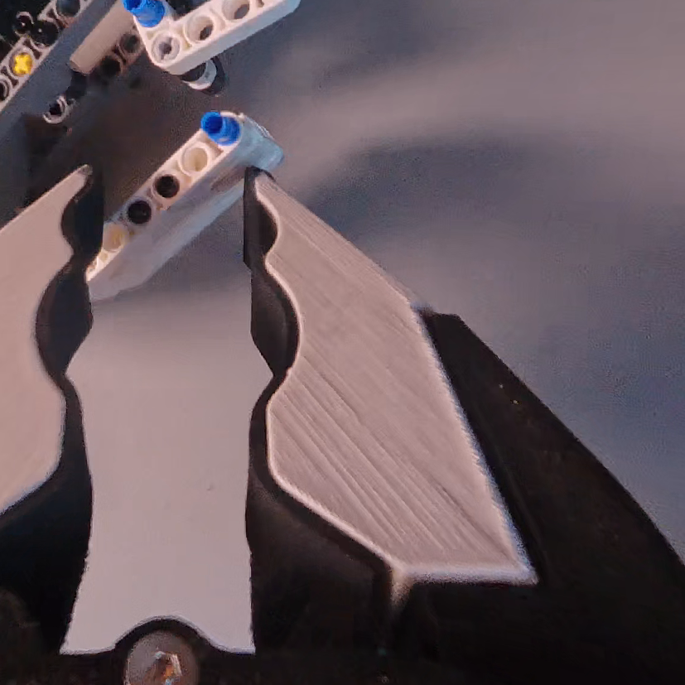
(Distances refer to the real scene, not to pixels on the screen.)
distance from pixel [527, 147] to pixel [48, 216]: 13cm
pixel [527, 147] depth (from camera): 19cm
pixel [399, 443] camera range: 8cm
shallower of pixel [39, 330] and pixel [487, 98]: pixel [39, 330]
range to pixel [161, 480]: 21cm
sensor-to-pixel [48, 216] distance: 11cm
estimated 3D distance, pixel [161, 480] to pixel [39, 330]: 13cm
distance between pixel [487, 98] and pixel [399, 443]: 14cm
